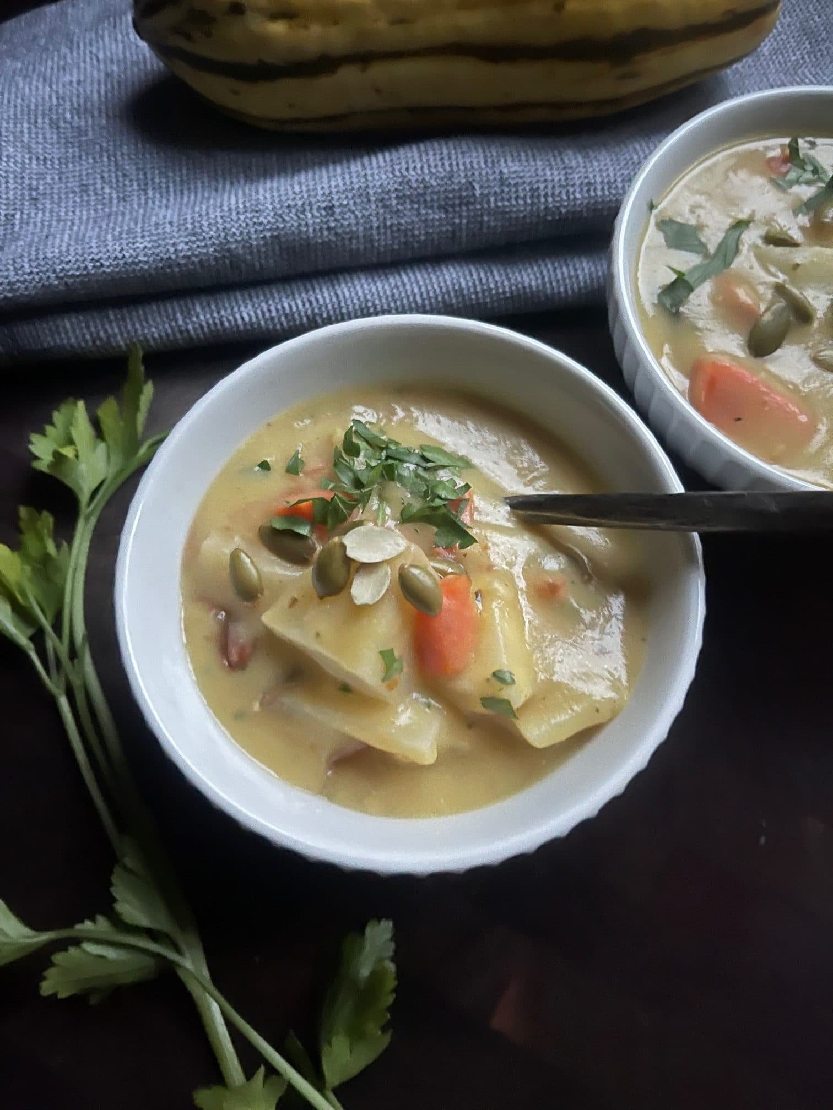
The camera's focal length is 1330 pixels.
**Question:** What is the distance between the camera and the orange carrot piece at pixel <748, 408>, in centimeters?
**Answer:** Roughly 30.9 centimeters

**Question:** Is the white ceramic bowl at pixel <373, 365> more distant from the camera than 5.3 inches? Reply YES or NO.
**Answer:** YES

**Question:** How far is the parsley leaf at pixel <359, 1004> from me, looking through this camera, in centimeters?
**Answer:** Roughly 27.7 centimeters

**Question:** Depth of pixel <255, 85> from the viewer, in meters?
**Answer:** Roughly 0.325 meters

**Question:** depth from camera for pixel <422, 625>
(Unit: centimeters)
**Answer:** Roughly 27.1 centimeters

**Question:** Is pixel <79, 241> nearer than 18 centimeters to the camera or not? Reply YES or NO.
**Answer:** NO

